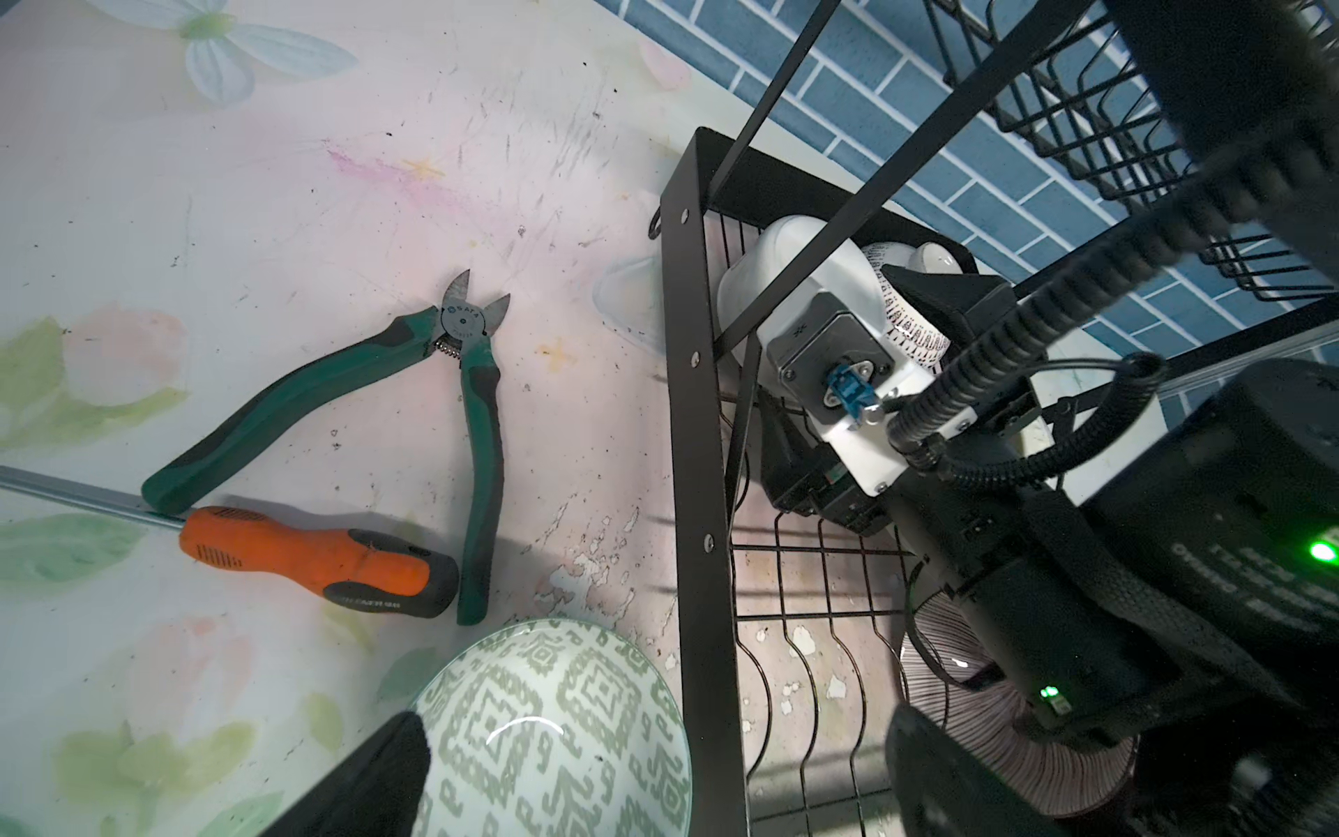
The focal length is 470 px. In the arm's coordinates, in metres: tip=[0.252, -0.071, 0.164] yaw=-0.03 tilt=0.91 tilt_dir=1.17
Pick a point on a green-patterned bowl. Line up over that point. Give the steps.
Green-patterned bowl: at (558, 731)
Where the gripper would land: (510, 685)
Error right in the image ≈ 0.026 m
Error up in the image ≈ -0.019 m
Image right, in the arm's axes = (cos(yaw), sin(yaw)) = (cos(-0.03), sin(-0.03)) = (1.000, -0.030)
Image up, in the arm's axes = (-sin(yaw), cos(yaw)) = (0.030, 1.000)
Move = error right × image right + error up × image up = 0.026 × (1.000, -0.030) + (-0.019) × (0.030, 1.000) = (0.025, -0.020) m
Goal = tip + move = (0.252, -0.071) + (0.025, -0.020) = (0.277, -0.091) m
Length of the move = √(0.025² + (-0.020)²) = 0.032 m
Lined up before moving (within 0.02 m)? 0.032 ≥ 0.02, so no
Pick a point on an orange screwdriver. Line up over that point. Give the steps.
Orange screwdriver: at (311, 559)
Where the gripper would land: (510, 685)
Error right in the image ≈ -0.085 m
Error up in the image ≈ 0.046 m
Image right, in the arm's axes = (cos(yaw), sin(yaw)) = (cos(-0.03), sin(-0.03)) = (1.000, -0.030)
Image up, in the arm's axes = (-sin(yaw), cos(yaw)) = (0.030, 1.000)
Move = error right × image right + error up × image up = -0.085 × (1.000, -0.030) + 0.046 × (0.030, 1.000) = (-0.084, 0.049) m
Goal = tip + move = (0.252, -0.071) + (-0.084, 0.049) = (0.168, -0.022) m
Length of the move = √((-0.084)² + 0.049²) = 0.097 m
Lined up before moving (within 0.02 m)? 0.097 ≥ 0.02, so no
